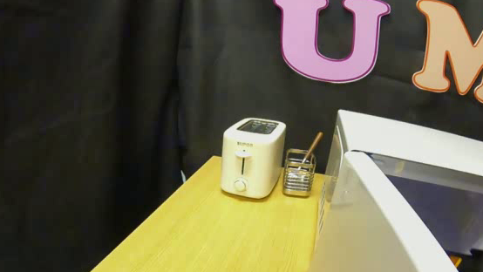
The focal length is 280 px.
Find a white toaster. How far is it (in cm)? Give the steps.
Position in the image: (252, 156)
Edges: (223, 154), (280, 162)
Apparent size = sqrt((280 - 223)^2 + (162 - 154)^2) = 58 px
True size: about 13.4 cm
Depth = focal length * true size / apparent size = 280 * 13.4 / 58 = 64.7 cm
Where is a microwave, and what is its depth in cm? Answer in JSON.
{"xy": [437, 153], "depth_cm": 32.7}
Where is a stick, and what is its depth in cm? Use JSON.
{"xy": [314, 144], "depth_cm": 72.4}
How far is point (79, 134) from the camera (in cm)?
52.3
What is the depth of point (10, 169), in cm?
38.1
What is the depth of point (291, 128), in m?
0.830
